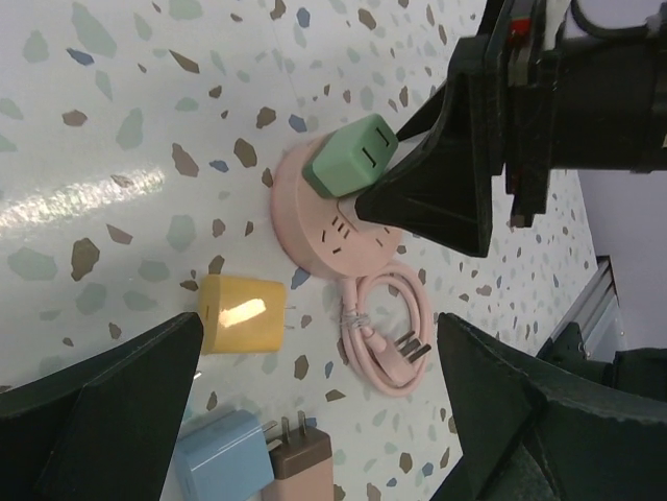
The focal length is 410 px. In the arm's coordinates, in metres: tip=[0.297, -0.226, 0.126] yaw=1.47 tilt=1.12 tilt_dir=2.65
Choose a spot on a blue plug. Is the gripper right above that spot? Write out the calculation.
Blue plug: pixel (223, 464)
Spot straight below the gripper: (223, 317)
Gap right in the image ~ 0.005 m
Gap up in the image ~ -0.076 m
Image right, in the arm's axes = (cos(yaw), sin(yaw)) = (cos(1.47), sin(1.47)) = (0.101, 0.995)
Image up, in the arm's axes = (-sin(yaw), cos(yaw)) = (-0.995, 0.101)
Move = gap right * image right + gap up * image up = 0.005 * (0.101, 0.995) + (-0.076) * (-0.995, 0.101) = (0.076, -0.003) m
Target = tip + move = (0.297, -0.226) + (0.076, -0.003) = (0.373, -0.229) m
Distance to move = sqrt(0.076**2 + (-0.003)**2) = 0.076 m
Lined up (within 0.02 m)? 0.076 >= 0.02, so no
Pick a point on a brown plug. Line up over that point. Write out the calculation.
Brown plug: pixel (303, 459)
Spot straight below the gripper: (223, 317)
Gap right in the image ~ 0.056 m
Gap up in the image ~ -0.085 m
Image right, in the arm's axes = (cos(yaw), sin(yaw)) = (cos(1.47), sin(1.47)) = (0.101, 0.995)
Image up, in the arm's axes = (-sin(yaw), cos(yaw)) = (-0.995, 0.101)
Move = gap right * image right + gap up * image up = 0.056 * (0.101, 0.995) + (-0.085) * (-0.995, 0.101) = (0.090, 0.047) m
Target = tip + move = (0.297, -0.226) + (0.090, 0.047) = (0.387, -0.179) m
Distance to move = sqrt(0.090**2 + 0.047**2) = 0.102 m
Lined up already (within 0.02 m)? 0.102 >= 0.02, so no
